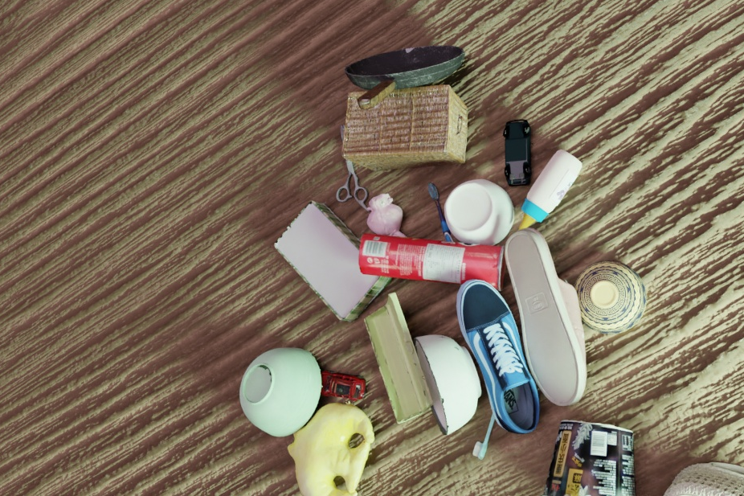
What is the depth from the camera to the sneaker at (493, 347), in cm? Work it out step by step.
Edge pixels: (469, 279), (530, 433)
True size parallel to the image plane ≈ 24.6 cm
Apparent size = sqrt((530 - 469)^2 + (433 - 279)^2) = 166 px
Focal length ≈ 740 px
Depth = focal length * true size / apparent size = 740 * 24.6 / 166 = 109.7 cm
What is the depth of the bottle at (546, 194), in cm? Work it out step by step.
Edge pixels: (571, 154), (520, 229)
True size parallel to the image plane ≈ 14.5 cm
Apparent size = sqrt((571 - 520)^2 + (229 - 154)^2) = 91 px
Depth = focal length * true size / apparent size = 740 * 14.5 / 91 = 117.9 cm
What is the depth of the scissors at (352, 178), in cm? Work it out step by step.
Edge pixels: (343, 125), (338, 201)
True size parallel to the image plane ≈ 13.6 cm
Apparent size = sqrt((343 - 338)^2 + (201 - 125)^2) = 76 px
Depth = focal length * true size / apparent size = 740 * 13.6 / 76 = 132.4 cm
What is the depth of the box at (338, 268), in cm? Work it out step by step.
Edge pixels: (295, 218), (370, 302)
True size parallel to the image plane ≈ 19.7 cm
Apparent size = sqrt((370 - 295)^2 + (302 - 218)^2) = 113 px
Depth = focal length * true size / apparent size = 740 * 19.7 / 113 = 129.0 cm
